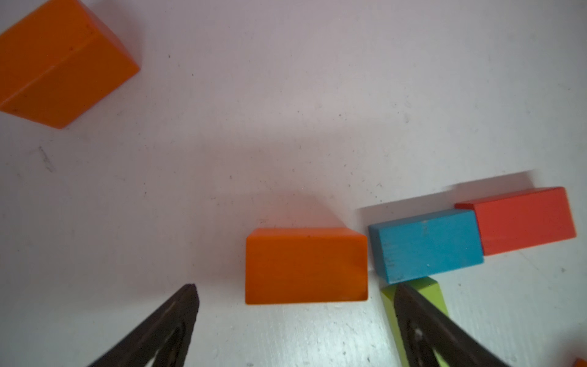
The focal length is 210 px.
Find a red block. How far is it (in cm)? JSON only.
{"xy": [526, 218], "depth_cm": 12.2}
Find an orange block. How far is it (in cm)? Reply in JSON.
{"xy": [66, 61], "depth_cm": 10.1}
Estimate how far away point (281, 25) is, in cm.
14.0
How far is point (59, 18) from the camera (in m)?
0.10
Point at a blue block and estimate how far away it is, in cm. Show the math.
Position in the image: (420, 246)
Edges: (373, 256), (479, 234)
Apparent span = √((479 - 373)² + (256 - 234)²) = 108 px
Real span ≈ 6.1 cm
Distance from the camera = focal length · real span / apparent span = 210 · 6.1 / 108 = 11.9 cm
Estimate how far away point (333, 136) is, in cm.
13.5
